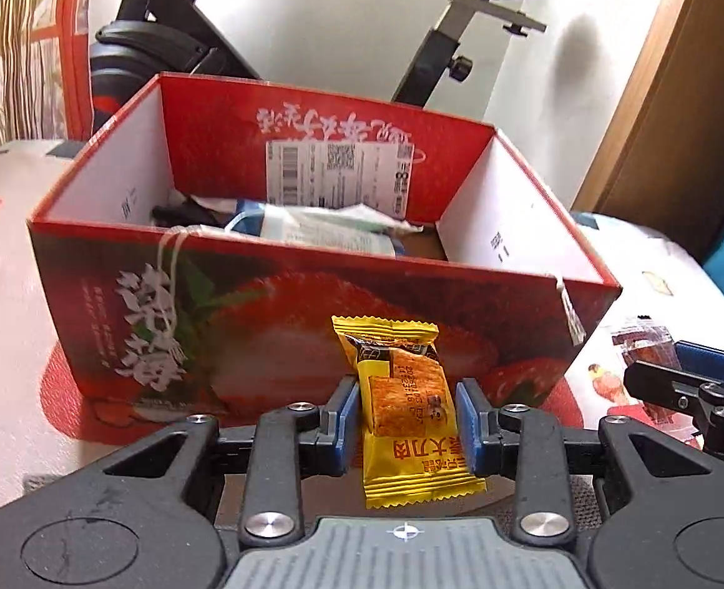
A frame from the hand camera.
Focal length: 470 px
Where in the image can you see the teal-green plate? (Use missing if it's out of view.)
missing
Can you tell me which is farther away, point 444,525 or point 222,202?
point 222,202
red strawberry box visible? Return a boolean.
true
What's the straight distance from point 327,523 over to the yellow snack packet at 406,406? (Use missing if it's out of view.)
about 85 millimetres
